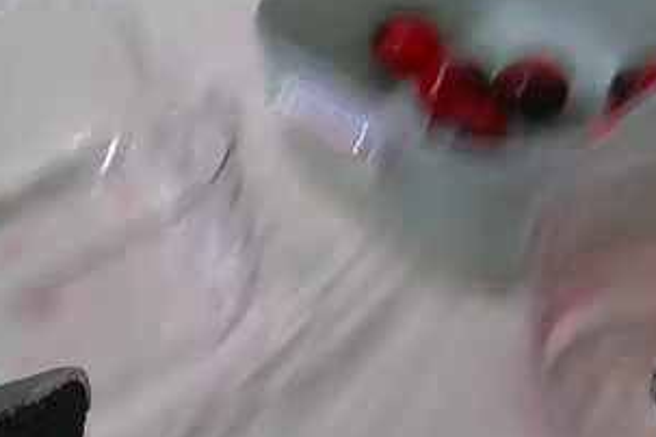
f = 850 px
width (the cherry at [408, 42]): 0.027 meters
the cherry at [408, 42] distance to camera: 0.352 meters
